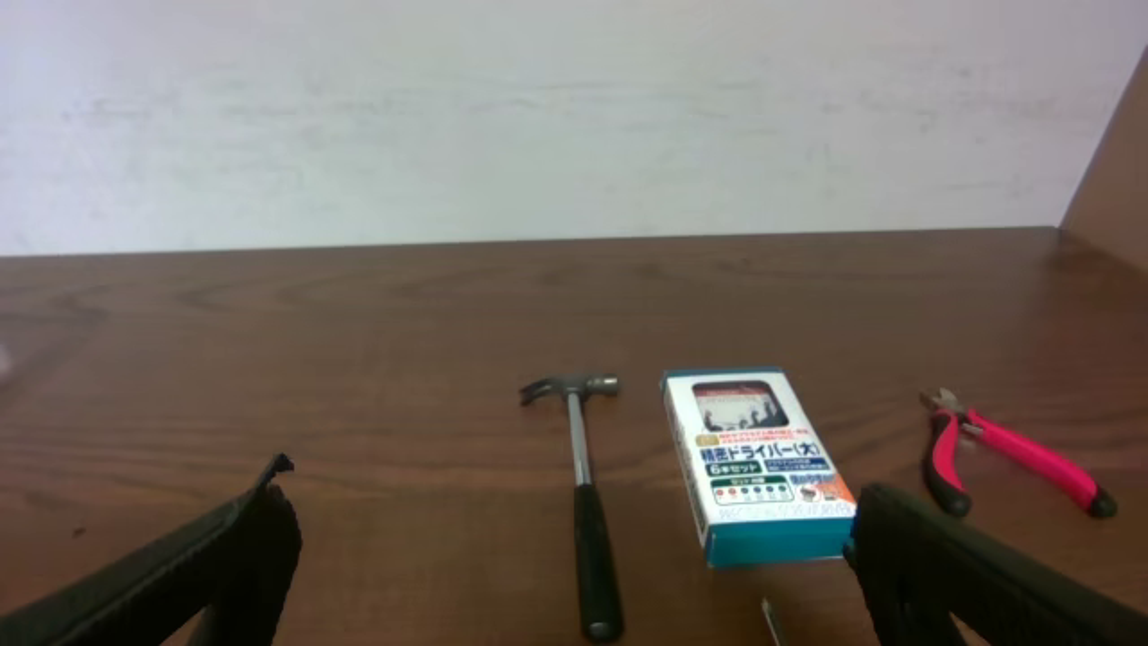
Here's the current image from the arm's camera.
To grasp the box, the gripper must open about 3.1 in.
